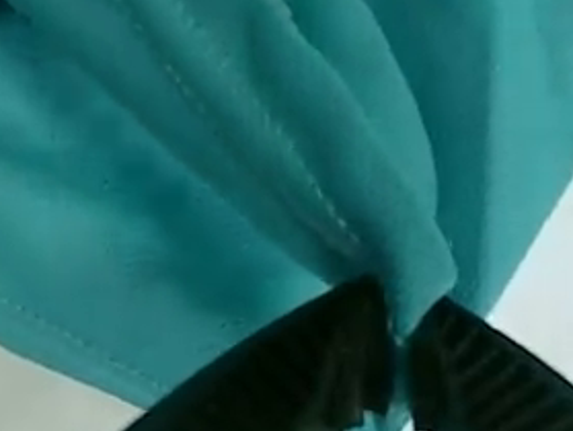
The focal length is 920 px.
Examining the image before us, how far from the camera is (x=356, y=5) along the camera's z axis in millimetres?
144

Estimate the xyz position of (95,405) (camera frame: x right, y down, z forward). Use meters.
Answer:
(-0.035, 0.036, 0.185)

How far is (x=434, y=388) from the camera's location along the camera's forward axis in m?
0.12

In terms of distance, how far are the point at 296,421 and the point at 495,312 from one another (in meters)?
0.07

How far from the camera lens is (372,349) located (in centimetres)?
13.0

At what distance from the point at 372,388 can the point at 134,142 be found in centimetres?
5.8

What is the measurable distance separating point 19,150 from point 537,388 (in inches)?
3.70

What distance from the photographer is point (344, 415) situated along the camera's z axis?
0.12 m

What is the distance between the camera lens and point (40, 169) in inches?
6.30

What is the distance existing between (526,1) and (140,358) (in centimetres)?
9.0

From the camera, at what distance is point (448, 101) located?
146 mm

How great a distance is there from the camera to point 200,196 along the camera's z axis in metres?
0.16

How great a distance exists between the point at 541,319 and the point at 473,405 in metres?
0.07

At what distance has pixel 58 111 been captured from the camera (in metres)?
0.16

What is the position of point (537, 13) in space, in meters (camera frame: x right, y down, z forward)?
(0.039, -0.032, 0.142)

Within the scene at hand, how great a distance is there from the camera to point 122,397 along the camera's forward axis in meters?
0.17

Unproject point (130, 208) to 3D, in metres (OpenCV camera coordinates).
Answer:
(-0.026, -0.001, 0.162)

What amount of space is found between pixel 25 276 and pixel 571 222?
95 millimetres
